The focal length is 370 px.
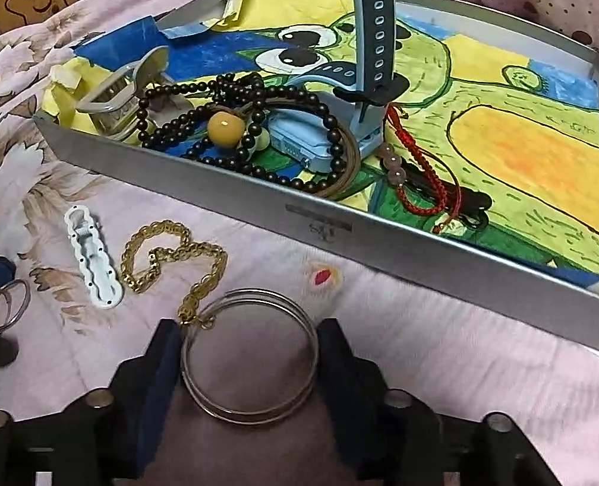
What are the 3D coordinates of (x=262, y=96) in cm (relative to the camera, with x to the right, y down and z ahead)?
(-1.5, -6.5, 15.2)

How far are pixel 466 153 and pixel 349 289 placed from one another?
0.10m

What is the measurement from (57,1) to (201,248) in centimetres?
45.0

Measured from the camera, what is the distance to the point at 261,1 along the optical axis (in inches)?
10.87

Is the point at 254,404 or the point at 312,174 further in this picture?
the point at 312,174

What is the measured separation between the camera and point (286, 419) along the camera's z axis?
0.10m

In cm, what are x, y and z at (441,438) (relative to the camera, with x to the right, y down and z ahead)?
(3.2, 4.2, 6.7)

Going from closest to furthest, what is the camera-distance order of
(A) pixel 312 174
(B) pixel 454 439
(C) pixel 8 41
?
(B) pixel 454 439
(A) pixel 312 174
(C) pixel 8 41

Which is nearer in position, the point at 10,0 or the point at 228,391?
the point at 228,391

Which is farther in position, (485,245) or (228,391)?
(485,245)

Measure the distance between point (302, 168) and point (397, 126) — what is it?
0.05 metres

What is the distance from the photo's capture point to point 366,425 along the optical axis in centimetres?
7.4

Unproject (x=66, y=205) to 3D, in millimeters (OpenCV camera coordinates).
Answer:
(-117, -19, 158)

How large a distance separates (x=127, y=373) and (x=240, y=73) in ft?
0.67

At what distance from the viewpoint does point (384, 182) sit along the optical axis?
6.26 inches

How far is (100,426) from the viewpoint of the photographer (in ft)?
0.20

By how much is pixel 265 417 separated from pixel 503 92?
0.23m

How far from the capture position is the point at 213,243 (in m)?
0.14

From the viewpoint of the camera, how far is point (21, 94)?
228 millimetres

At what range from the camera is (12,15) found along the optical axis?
0.27 metres

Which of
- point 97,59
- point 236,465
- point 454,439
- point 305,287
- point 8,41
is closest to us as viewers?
point 454,439

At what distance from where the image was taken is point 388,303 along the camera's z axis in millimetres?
125

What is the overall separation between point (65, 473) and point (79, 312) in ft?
0.28
